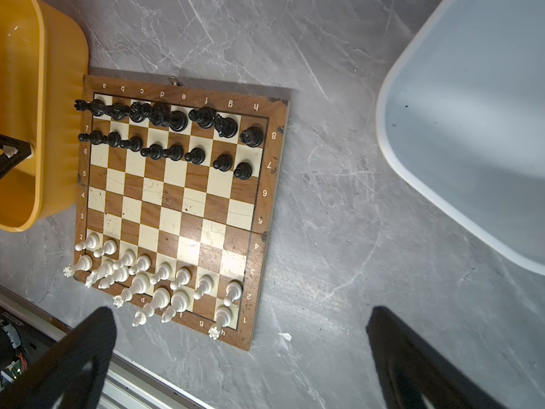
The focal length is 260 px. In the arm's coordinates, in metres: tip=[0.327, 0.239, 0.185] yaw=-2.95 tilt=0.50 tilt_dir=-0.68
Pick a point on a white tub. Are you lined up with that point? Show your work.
White tub: at (481, 126)
Where the gripper would land: (296, 210)
Offset right in the picture: about 0.140 m
Offset up in the picture: about 0.073 m
Picture right, in the arm's axes = (cos(yaw), sin(yaw)) = (cos(-2.95), sin(-2.95)) = (-0.982, -0.190)
Picture up, in the arm's axes = (-sin(yaw), cos(yaw)) = (0.190, -0.982)
Move = offset right * picture right + offset up * picture up = 0.140 * (-0.982, -0.190) + 0.073 * (0.190, -0.982) = (-0.124, -0.098) m
Goal = tip + move = (0.327, 0.239) + (-0.124, -0.098) = (0.203, 0.141) m
Length of the move = sqrt((-0.124)^2 + (-0.098)^2) = 0.158 m
Lined up (within 0.02 m)? 0.158 >= 0.02, so no
